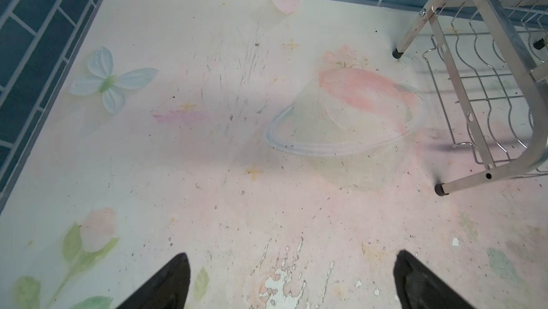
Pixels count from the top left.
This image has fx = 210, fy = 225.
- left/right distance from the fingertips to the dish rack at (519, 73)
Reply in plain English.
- Maybe 20.6 cm to the right.
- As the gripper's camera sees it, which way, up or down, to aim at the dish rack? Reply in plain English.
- Up, in the image.
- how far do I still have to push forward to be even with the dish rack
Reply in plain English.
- 13.1 cm forward.
